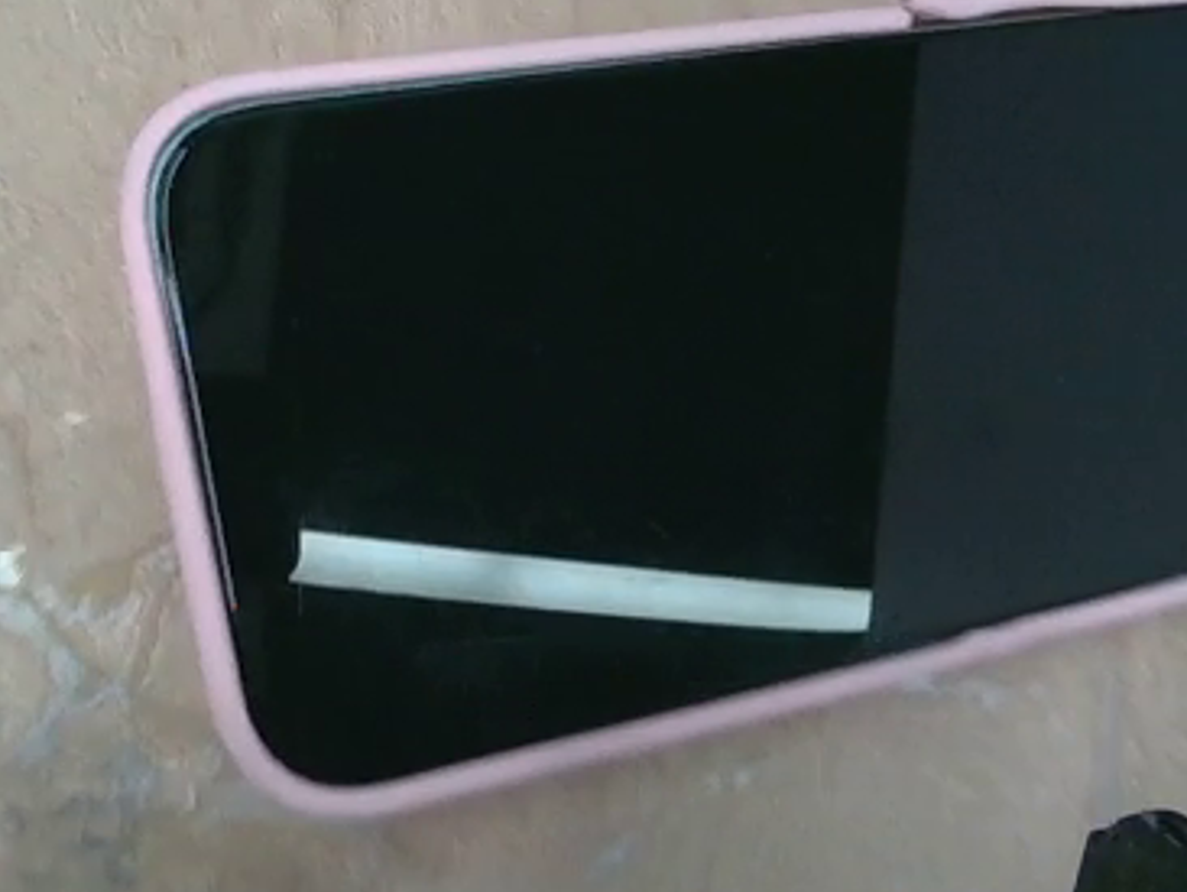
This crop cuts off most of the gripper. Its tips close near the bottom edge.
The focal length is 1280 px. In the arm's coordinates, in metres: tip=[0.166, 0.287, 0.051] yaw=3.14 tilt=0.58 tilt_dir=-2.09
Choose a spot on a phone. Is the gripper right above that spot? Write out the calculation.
Phone: at (650, 390)
Where the gripper would land: (384, 781)
Offset right in the picture ≈ 0.029 m
Offset up in the picture ≈ 0.040 m
Picture right, in the arm's axes = (cos(yaw), sin(yaw)) = (cos(3.14), sin(3.14)) = (-1.000, 0.002)
Picture up, in the arm's axes = (-sin(yaw), cos(yaw)) = (-0.002, -1.000)
Move = offset right * picture right + offset up * picture up = 0.029 * (-1.000, 0.002) + 0.040 * (-0.002, -1.000) = (-0.029, -0.040) m
New position = tip + move = (0.166, 0.287) + (-0.029, -0.040) = (0.137, 0.247) m
Length of the move = sqrt((-0.029)^2 + (-0.040)^2) = 0.049 m
Lined up (within 0.02 m)? 0.049 >= 0.02, so no
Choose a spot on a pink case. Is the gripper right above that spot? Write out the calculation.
Pink case: at (922, 8)
Where the gripper would land: (384, 781)
Offset right in the picture ≈ 0.065 m
Offset up in the picture ≈ 0.087 m
Picture right, in the arm's axes = (cos(yaw), sin(yaw)) = (cos(3.14), sin(3.14)) = (-1.000, 0.002)
Picture up, in the arm's axes = (-sin(yaw), cos(yaw)) = (-0.002, -1.000)
Move = offset right * picture right + offset up * picture up = 0.065 * (-1.000, 0.002) + 0.087 * (-0.002, -1.000) = (-0.065, -0.087) m
New position = tip + move = (0.166, 0.287) + (-0.065, -0.087) = (0.101, 0.200) m
Length of the move = sqrt((-0.065)^2 + (-0.087)^2) = 0.109 m
Lined up (within 0.02 m)? 0.109 >= 0.02, so no
